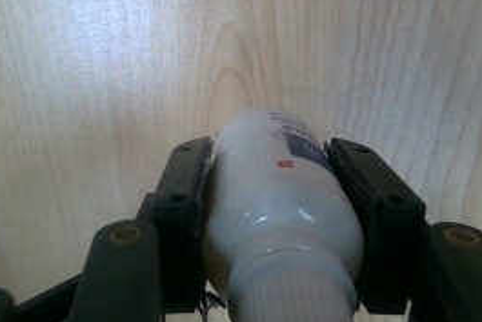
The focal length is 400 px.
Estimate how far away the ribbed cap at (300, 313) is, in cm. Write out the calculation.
True size ~ 1.9 cm
Edge pixels: (231, 313), (351, 313)
Size in the image = 351 - 231 = 120 px
Depth = focal length * true size / size in the image = 400 * 1.9 / 120 = 6.3 cm
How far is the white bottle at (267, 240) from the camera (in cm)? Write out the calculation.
True size ~ 3.0 cm
Edge pixels: (202, 239), (361, 242)
Size in the image = sqrt((361 - 202)**2 + (242 - 239)**2) = 159 px
Depth = focal length * true size / size in the image = 400 * 3.0 / 159 = 7.5 cm
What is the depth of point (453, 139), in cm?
15.7
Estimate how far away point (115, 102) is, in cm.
15.0
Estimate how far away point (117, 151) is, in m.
0.159
